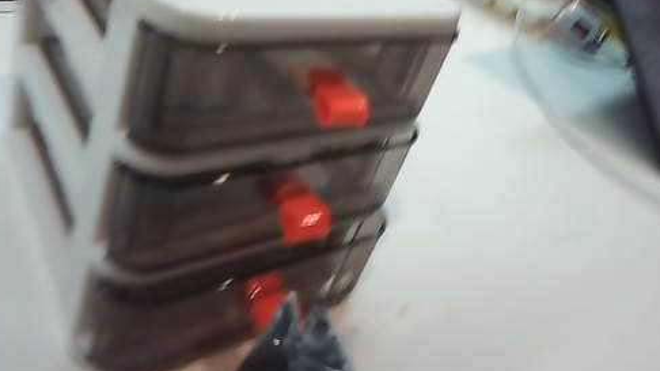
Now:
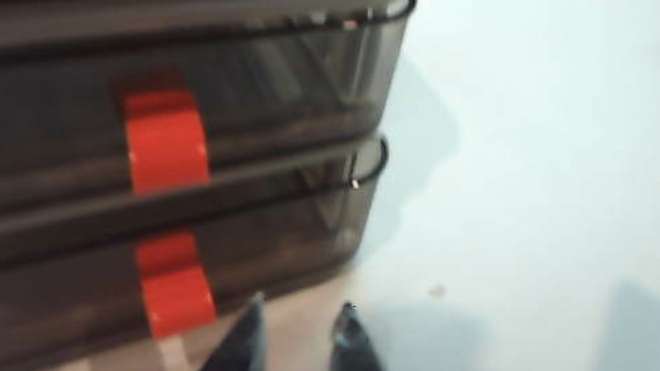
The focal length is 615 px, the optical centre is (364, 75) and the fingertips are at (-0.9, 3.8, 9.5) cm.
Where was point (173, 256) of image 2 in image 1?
[268, 286]
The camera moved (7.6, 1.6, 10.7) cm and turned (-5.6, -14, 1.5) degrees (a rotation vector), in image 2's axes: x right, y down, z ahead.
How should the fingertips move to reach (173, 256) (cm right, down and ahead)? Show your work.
Match in image 1: (268, 286)
Lens distortion: small
Without the rotation = (268, 286) rotated by (5.6, 14, -1.5) degrees = (424, 220)
Parallax in x = 424 − 173 = 251 px
Pixels from centre = 424 − 364 = 60 px
Depth = (focal length × move right − pixels from centre × move ahead) ÷ parallax = (615 × 7.6 − 60 × 10.7) ÷ 251 = (4674 − 642) ÷ 251 = 4032 ÷ 251 = 16.1 cm
Right of the camera = (x − centre x) × depth ÷ focal length = (173 − 364) × 16.1 ÷ 615 = -5.0 cm
Down from the camera = (y − centre y) × depth ÷ focal length = (256 − 75) × 16.1 ÷ 615 = 4.7 cm
From the fingertips = (right, down, depth) − fingertips = (-5.0, 4.7, 16.1) − (-0.9, 3.8, 9.5) = (-4.1, 0.9, 6.6) cm
Would the fingertips close on that exact spot? no
